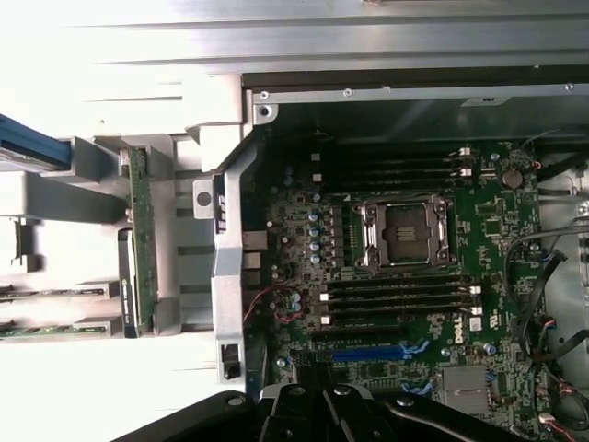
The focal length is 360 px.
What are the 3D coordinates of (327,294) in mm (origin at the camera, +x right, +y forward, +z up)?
(31, 342, -65)

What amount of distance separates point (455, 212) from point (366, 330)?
0.485 feet

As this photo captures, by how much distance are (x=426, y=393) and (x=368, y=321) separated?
0.092 metres

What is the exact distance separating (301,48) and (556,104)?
9.50 inches

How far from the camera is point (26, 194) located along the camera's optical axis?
233 mm

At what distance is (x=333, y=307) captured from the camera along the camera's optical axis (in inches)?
13.72

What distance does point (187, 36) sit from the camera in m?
0.382

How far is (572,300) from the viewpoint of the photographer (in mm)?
381

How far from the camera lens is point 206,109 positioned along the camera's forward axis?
0.211 meters

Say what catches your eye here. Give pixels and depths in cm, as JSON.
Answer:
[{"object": "motherboard", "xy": [488, 212], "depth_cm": 36.5}, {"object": "ram", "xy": [77, 294], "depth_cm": 35.1}]

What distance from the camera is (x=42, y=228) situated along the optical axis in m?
0.366

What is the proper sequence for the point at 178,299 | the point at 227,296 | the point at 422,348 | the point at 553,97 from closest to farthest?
the point at 227,296
the point at 553,97
the point at 422,348
the point at 178,299

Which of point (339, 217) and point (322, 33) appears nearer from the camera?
point (339, 217)

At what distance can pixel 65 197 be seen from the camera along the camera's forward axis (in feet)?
0.915

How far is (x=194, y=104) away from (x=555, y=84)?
22.3cm

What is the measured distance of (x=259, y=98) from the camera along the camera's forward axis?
0.701 ft

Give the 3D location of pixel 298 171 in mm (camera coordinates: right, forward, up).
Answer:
(5, 359, 53)

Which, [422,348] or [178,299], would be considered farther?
[178,299]
